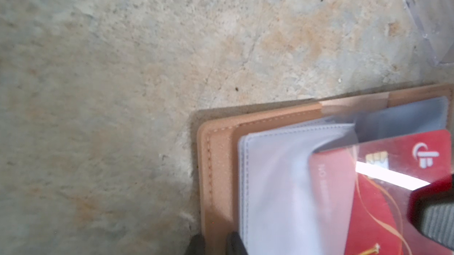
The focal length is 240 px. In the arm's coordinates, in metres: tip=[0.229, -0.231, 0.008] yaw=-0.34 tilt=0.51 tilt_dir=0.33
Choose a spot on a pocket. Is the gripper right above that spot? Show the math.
Pocket: pixel (278, 206)
Where the gripper would land: (210, 243)
Offset right in the picture ≈ 0.031 m
Offset up in the picture ≈ 0.008 m
Picture right, in the arm's axes = (cos(yaw), sin(yaw)) = (cos(-0.34), sin(-0.34)) = (0.943, -0.333)
Picture up, in the arm's axes = (-sin(yaw), cos(yaw)) = (0.333, 0.943)
Move = offset right × picture right + offset up × picture up = 0.031 × (0.943, -0.333) + 0.008 × (0.333, 0.943) = (0.032, -0.003) m
New position = tip + move = (0.229, -0.231) + (0.032, -0.003) = (0.261, -0.234) m
Length of the move = √(0.032² + (-0.003)²) = 0.032 m
Lined up (within 0.02 m)? 0.032 ≥ 0.02, so no
